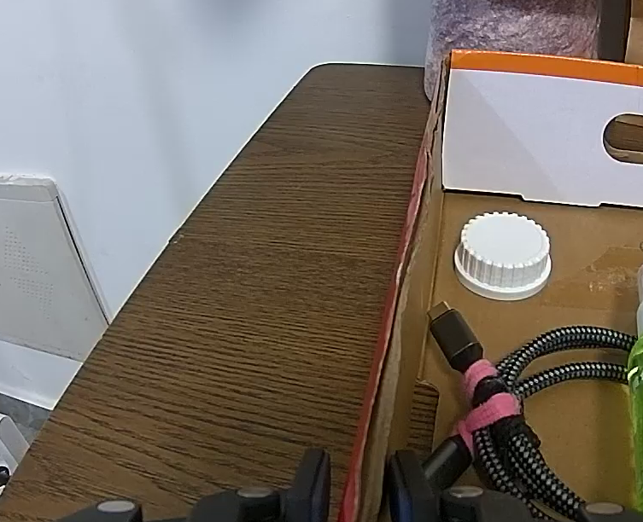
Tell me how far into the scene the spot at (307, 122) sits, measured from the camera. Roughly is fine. 0.39 m
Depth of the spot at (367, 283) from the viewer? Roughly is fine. 0.27 m
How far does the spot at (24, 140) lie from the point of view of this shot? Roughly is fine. 0.65 m
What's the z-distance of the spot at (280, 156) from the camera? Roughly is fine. 0.35 m
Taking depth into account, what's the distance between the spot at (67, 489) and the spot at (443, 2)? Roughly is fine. 0.31 m
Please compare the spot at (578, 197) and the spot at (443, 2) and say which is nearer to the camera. The spot at (578, 197)
